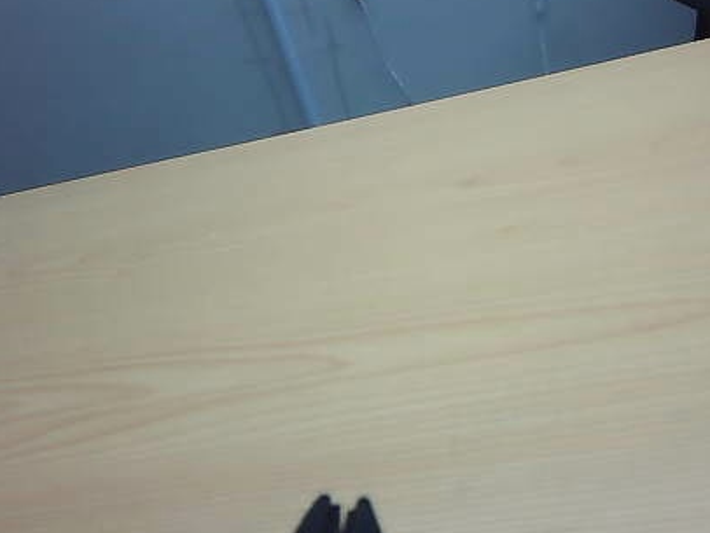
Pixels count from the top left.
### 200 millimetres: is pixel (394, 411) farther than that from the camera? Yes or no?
yes

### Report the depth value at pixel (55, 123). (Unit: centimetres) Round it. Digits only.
207

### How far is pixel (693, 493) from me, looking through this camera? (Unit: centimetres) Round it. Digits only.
27

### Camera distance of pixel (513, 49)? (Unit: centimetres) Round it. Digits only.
179

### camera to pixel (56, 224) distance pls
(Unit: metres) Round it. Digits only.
0.73

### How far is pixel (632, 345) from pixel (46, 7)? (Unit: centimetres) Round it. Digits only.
190

